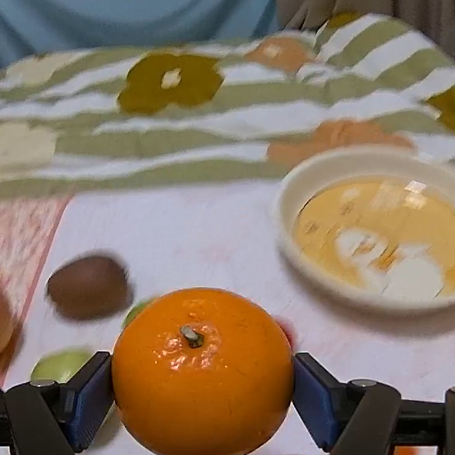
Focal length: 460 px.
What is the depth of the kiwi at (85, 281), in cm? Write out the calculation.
True size: about 4.8 cm
Opposite edges: (80, 257), (95, 318)
Size in the image = sqrt((95 - 80)^2 + (318 - 257)^2) = 63 px
Distance = focal length * true size / size in the image = 460 * 4.8 / 63 = 35.0 cm
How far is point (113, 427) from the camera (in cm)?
27.7
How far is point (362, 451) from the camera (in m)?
0.068
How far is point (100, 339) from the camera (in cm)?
33.4
